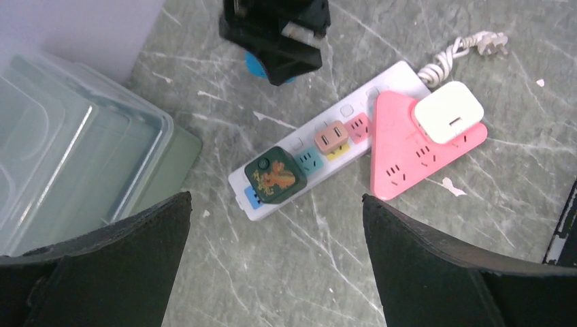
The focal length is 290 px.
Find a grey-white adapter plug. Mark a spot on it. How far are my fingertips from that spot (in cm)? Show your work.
Where the fingertips would meet: pixel (275, 199), depth ≈ 14.9 cm
Grey-white adapter plug: pixel (448, 112), depth ≈ 33.0 cm
Forward = object depth − fingertip depth = 33.0 − 14.9 = 18.1 cm
Right of the fingertips ≈ 18.7 cm
Down from the fingertips ≈ -7.7 cm
Total distance = √(forward² + right² + down²) = √(18.1² + 18.7² + (-7.7)²) = 27.1 cm
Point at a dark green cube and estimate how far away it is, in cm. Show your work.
Pixel: (275, 175)
Edge pixels: (255, 189), (296, 162)
Apparent size = √((296 − 255)² + (189 − 162)²) = 49 px
True size ≈ 6.1 cm
Distance = focal length × true size ÷ apparent size = 290 × 6.1 ÷ 49 = 36.1 cm
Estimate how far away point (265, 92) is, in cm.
47.7
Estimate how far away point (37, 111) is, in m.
0.306
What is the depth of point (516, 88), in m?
0.385
